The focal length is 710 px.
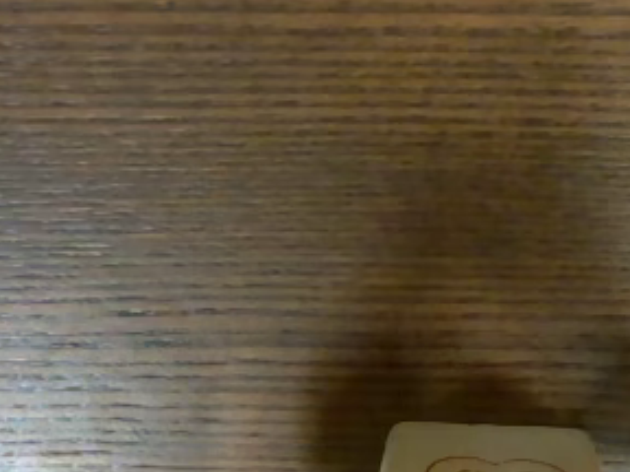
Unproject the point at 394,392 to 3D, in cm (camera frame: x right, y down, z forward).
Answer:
(1.2, 2.3, 10.3)

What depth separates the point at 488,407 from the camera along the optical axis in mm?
101

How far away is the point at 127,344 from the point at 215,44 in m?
0.045

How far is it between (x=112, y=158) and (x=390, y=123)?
0.038 m

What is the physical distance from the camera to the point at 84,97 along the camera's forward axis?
0.337ft

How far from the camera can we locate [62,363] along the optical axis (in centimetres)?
11.3

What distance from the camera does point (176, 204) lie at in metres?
0.104

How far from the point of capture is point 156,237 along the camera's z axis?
0.345 feet

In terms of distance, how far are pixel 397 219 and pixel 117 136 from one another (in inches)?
1.52

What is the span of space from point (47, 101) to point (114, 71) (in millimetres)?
10

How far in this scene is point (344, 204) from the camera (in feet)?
0.324

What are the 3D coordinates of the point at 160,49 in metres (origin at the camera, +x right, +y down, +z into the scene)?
(-0.019, -0.024, 0.099)

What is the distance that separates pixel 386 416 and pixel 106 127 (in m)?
0.055

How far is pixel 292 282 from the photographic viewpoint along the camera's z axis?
0.103m

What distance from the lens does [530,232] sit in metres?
0.093

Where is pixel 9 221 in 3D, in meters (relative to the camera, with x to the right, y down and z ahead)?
(-0.041, -0.002, 0.109)

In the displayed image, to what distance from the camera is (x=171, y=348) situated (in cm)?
10.9
